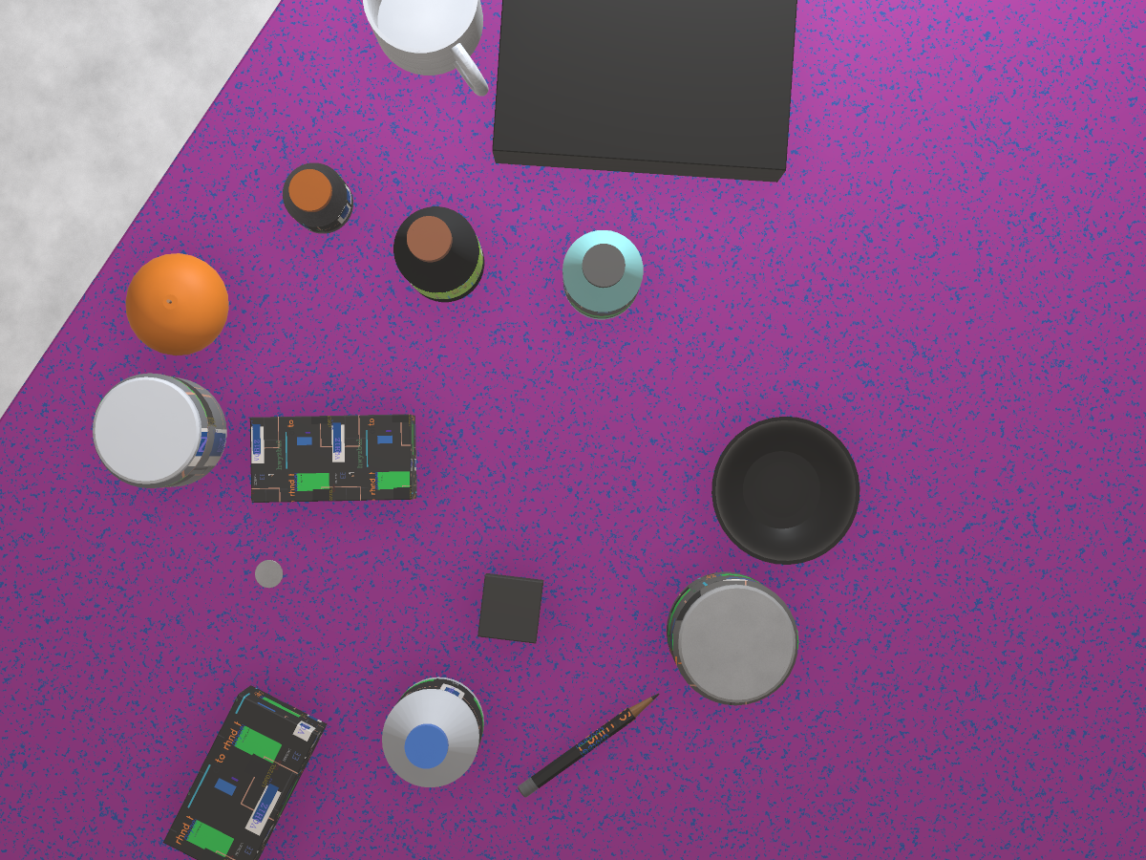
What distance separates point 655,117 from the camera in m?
1.996

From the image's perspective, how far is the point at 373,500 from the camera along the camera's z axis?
2.011 meters

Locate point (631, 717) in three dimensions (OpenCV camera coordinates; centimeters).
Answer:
(4.4, 21.6, 206.8)

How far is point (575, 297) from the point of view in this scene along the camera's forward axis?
1.955 m

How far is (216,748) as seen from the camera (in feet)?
6.556

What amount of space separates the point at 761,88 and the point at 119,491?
569mm

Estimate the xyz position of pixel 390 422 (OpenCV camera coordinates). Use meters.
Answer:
(-0.134, -0.005, 2.010)

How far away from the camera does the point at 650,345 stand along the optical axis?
6.826 ft

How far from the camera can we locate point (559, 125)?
1996mm

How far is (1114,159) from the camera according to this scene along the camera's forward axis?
6.831ft

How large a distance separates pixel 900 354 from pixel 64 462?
2.093 feet

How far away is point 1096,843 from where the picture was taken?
2076mm

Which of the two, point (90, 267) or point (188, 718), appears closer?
point (188, 718)

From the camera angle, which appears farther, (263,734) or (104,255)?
(104,255)

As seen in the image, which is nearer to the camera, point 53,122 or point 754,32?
point 754,32

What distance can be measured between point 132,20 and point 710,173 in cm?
94.3

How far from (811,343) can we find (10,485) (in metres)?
0.615
